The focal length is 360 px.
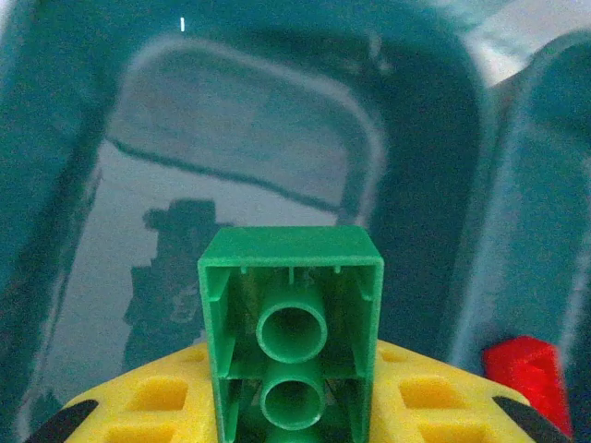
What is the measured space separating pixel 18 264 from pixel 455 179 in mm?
175

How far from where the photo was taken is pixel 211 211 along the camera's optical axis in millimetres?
173

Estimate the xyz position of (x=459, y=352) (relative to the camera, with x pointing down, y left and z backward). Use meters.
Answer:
(0.047, -0.062, -0.131)

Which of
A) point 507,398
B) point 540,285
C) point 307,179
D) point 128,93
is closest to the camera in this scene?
point 507,398

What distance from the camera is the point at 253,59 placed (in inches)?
6.90

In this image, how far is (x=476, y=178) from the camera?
0.14m

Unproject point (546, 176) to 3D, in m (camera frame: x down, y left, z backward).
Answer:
(-0.029, -0.161, -0.226)

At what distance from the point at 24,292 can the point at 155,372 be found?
109 millimetres

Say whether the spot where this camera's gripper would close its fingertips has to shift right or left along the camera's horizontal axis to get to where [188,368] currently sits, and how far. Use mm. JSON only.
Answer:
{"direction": "left", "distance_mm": 22}

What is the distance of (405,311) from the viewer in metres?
0.15

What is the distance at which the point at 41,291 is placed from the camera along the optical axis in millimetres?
152

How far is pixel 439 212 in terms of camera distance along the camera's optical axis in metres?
0.15

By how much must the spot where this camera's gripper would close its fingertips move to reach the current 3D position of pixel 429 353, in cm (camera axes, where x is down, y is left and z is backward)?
(1.4, -5.2, -4.3)

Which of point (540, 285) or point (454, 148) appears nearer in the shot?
point (454, 148)

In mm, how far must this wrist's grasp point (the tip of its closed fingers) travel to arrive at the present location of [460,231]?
86

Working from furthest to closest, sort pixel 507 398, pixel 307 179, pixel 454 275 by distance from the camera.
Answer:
pixel 307 179, pixel 454 275, pixel 507 398

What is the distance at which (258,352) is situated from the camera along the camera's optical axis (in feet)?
0.26

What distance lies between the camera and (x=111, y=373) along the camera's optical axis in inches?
6.39

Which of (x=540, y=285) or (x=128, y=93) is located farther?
(x=540, y=285)

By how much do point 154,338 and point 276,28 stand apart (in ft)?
0.50

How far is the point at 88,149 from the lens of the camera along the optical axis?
0.512ft

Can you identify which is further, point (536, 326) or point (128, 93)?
point (536, 326)

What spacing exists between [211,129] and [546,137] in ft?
0.65

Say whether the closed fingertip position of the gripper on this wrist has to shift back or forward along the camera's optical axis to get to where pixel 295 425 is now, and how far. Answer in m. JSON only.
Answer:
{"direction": "back", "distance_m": 0.022}

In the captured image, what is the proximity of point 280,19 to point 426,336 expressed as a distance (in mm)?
145

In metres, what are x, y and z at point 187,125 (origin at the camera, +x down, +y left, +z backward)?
(-0.045, 0.048, -0.170)
